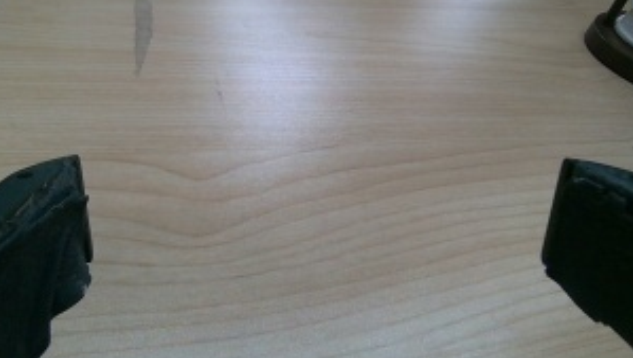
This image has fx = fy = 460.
Estimate how far point [411, 130] lies from point [593, 350] in the physical scene. Report lengths in centimeters. No need to be exact. -> 10
Can you tell how far point [411, 130] is from the camera in centimeters? No need to be exact. -> 21
Compute the depth of point [356, 9] in camera coordinates. Report lengths in centimeters. No need to be exact. -> 29
Is point [418, 132] nearer to the point the photo was taken from than point [581, 58]? (yes/no) -> yes
How much distance separates the camera from point [593, 350] in centimeters? No need to be exact. -> 15
